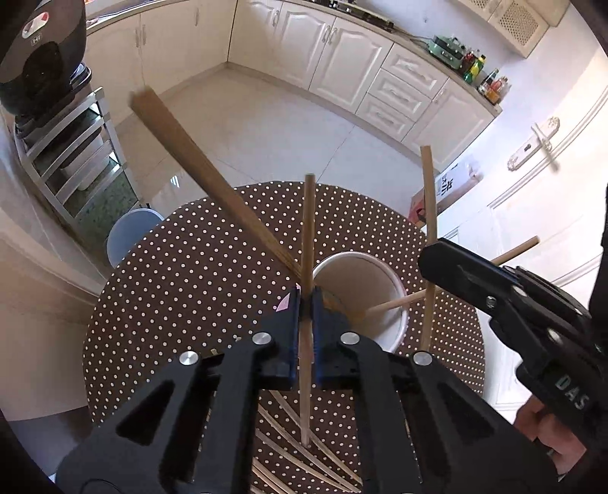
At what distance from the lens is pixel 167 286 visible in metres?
0.21

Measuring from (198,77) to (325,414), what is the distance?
2.00 metres

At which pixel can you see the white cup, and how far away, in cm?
[359,292], 17.3 cm

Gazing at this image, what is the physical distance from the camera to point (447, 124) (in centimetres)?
123.1

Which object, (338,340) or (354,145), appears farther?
(354,145)

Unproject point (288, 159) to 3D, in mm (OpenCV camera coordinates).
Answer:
(-96, -413, 1242)

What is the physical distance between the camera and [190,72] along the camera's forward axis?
4.106 ft

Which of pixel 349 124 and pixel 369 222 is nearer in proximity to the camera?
pixel 369 222

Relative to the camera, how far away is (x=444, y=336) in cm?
26.8

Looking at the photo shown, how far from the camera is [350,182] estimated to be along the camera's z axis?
129.8 cm

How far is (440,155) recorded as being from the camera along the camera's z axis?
1.44 m

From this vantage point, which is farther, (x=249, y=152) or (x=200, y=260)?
(x=249, y=152)

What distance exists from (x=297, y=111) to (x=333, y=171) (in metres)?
0.55

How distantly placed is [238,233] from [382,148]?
5.099 ft

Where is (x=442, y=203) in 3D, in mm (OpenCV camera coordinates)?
(680, -155, 1023)

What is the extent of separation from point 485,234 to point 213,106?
1578 mm

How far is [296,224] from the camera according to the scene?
10.99 inches

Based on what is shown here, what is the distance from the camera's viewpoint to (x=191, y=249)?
23.1 cm
